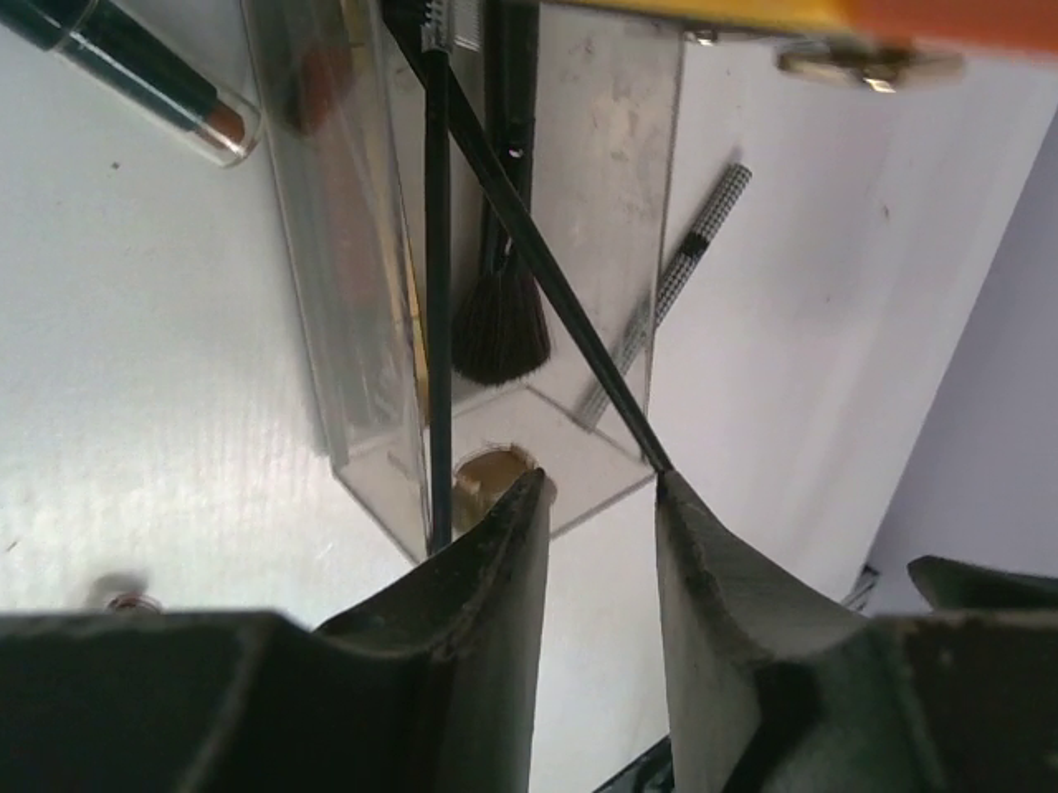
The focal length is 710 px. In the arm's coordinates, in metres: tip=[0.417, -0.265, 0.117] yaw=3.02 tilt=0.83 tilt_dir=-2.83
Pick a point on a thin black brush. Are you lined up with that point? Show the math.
Thin black brush: pixel (500, 321)
Going straight down, the gripper lands at: (361, 329)
Error right in the image ≈ 0.039 m
Error up in the image ≈ -0.004 m
Image right, in the arm's axes = (cos(yaw), sin(yaw)) = (cos(3.02), sin(3.02)) = (-0.993, 0.121)
Image up, in the arm's axes = (-sin(yaw), cos(yaw)) = (-0.121, -0.993)
Move = error right × image right + error up × image up = 0.039 × (-0.993, 0.121) + (-0.004) × (-0.121, -0.993) = (-0.038, 0.009) m
New position = tip + move = (0.417, -0.265) + (-0.038, 0.009) = (0.379, -0.256) m
Length of the move = √((-0.038)² + 0.009²) = 0.039 m
Lined up (within 0.02 m)? 0.039 ≥ 0.02, so no
